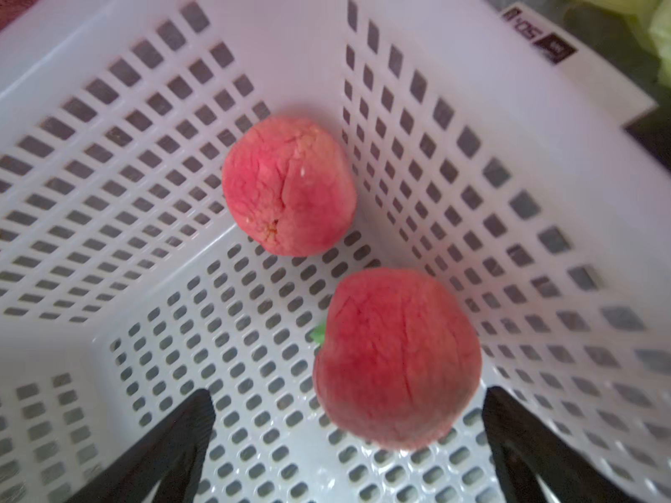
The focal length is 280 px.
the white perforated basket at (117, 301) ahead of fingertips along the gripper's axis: 8.0 centimeters.
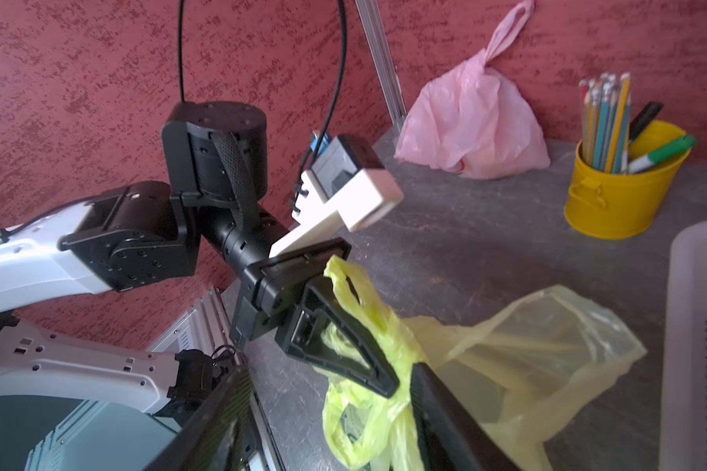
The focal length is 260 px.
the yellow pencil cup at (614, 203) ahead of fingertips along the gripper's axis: 25.1 centimeters.
